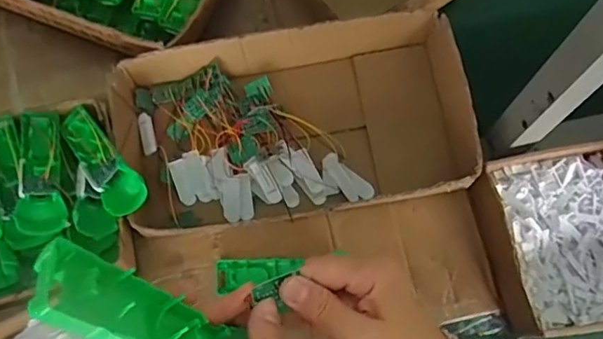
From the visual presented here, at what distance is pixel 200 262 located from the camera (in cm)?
66.8

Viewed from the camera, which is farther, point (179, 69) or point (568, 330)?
point (179, 69)

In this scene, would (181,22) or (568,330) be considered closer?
(568,330)

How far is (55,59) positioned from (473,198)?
2.036 ft

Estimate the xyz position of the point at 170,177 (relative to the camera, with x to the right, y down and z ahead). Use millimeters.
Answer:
(-166, 10, 670)

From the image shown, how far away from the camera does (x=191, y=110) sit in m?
0.69

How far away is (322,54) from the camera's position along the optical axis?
700 millimetres

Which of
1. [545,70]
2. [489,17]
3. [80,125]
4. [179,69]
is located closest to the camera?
[545,70]

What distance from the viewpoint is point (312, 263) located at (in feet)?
1.10

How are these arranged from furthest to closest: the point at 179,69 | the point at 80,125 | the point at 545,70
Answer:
the point at 179,69 → the point at 80,125 → the point at 545,70

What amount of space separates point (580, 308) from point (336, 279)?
44.4cm

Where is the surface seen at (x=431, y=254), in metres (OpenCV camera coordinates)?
(0.163, 0.107, 0.673)

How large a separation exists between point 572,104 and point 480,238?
20.1 centimetres

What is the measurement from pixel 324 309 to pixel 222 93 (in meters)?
0.43

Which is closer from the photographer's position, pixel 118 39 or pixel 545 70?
pixel 545 70

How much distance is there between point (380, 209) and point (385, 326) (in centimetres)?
38.4

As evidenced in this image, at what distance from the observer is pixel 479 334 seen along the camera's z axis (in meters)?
0.64

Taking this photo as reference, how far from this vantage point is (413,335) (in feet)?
1.06

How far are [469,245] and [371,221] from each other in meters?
0.12

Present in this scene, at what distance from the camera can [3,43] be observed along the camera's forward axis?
778mm

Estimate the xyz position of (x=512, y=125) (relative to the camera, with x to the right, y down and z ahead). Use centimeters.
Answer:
(24.9, -5.2, 63.9)

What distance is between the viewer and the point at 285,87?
0.74 m

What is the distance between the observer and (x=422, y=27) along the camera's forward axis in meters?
0.67
